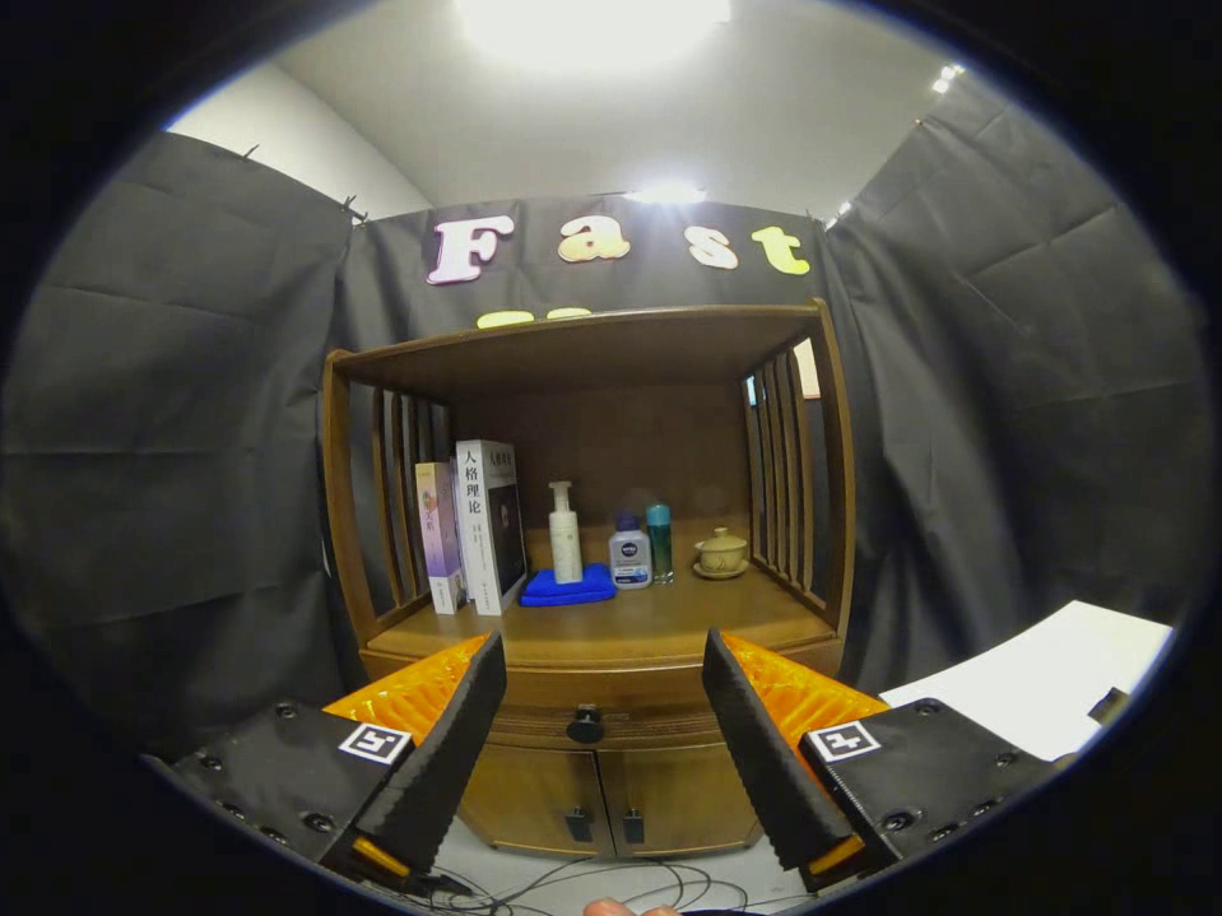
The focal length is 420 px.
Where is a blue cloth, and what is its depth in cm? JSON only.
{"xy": [593, 589], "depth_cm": 56.6}
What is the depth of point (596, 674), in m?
0.363
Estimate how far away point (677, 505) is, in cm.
70.8
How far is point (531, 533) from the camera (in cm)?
71.5
